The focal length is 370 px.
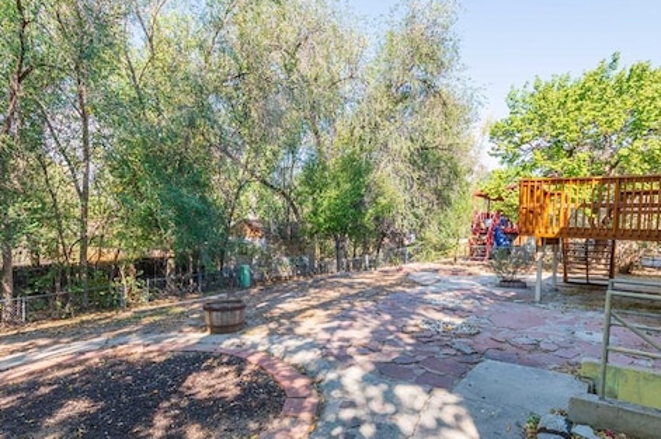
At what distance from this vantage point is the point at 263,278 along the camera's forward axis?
11382 millimetres

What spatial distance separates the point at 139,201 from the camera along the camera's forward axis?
8412 mm

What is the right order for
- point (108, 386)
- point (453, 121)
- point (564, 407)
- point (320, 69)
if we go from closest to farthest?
point (564, 407), point (108, 386), point (320, 69), point (453, 121)

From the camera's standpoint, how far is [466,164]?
48.7ft

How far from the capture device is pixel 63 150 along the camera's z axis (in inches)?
311

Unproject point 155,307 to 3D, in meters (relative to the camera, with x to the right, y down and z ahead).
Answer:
(-3.77, 1.93, 8.18)

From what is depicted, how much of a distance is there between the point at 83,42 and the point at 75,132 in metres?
1.81

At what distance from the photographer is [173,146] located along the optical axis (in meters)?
8.50

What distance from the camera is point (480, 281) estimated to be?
9.69 meters

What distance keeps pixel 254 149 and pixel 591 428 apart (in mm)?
9236

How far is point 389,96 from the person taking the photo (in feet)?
43.7

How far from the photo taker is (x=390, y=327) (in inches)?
215

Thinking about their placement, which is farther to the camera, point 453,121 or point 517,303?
point 453,121

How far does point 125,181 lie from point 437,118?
10199 millimetres

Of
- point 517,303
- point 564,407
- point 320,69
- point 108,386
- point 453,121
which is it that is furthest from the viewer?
point 453,121

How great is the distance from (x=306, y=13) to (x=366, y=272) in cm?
820

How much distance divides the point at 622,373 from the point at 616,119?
13.2 meters

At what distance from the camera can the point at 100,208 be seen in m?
8.74

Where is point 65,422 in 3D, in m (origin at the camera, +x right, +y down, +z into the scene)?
(-2.17, 1.68, 3.10)

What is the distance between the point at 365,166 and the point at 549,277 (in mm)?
6818

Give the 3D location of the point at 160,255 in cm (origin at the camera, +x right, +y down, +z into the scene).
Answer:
(-444, 98, 1001)

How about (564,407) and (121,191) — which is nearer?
(564,407)

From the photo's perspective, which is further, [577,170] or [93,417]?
[577,170]
